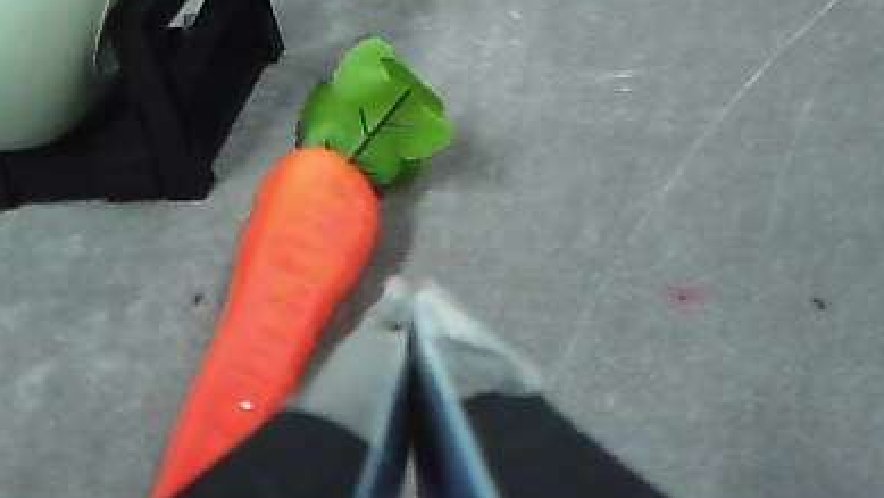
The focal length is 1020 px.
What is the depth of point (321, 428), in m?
0.093
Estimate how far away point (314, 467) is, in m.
0.086
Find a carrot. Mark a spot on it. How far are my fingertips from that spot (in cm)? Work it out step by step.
Where the fingertips would meet: at (412, 315), depth ≈ 13.4 cm
Carrot: at (373, 121), depth ≈ 35.1 cm
Ahead = object depth − fingertip depth = 35.1 − 13.4 = 21.7 cm
Right of the fingertips ≈ -1.4 cm
Down from the fingertips ≈ -2.4 cm
Distance = √(ahead² + right² + down²) = √(21.7² + (-1.4)² + (-2.4)²) = 21.9 cm
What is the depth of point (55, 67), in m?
0.351
